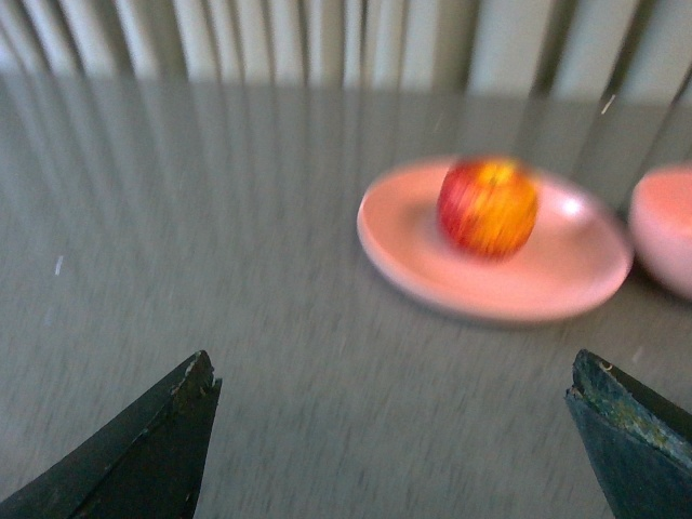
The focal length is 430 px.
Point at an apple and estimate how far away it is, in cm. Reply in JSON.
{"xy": [488, 207], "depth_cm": 28.5}
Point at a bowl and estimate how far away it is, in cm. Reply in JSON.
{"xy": [665, 227], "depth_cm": 27.4}
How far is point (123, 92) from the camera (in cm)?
65.6
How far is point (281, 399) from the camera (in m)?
0.24
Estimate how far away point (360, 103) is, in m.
0.62
